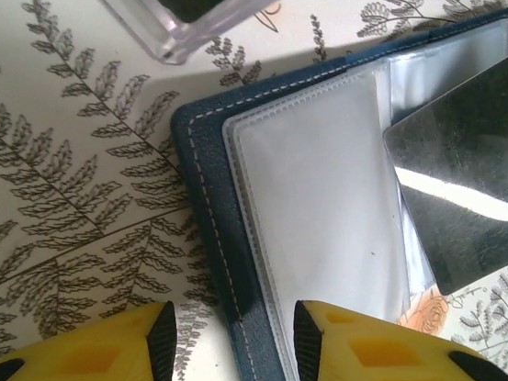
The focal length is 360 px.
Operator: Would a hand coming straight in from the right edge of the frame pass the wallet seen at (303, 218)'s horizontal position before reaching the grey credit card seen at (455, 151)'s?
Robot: no
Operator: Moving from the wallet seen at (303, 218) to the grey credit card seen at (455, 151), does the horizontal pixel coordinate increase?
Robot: yes
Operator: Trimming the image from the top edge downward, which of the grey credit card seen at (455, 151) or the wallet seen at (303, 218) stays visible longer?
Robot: the wallet
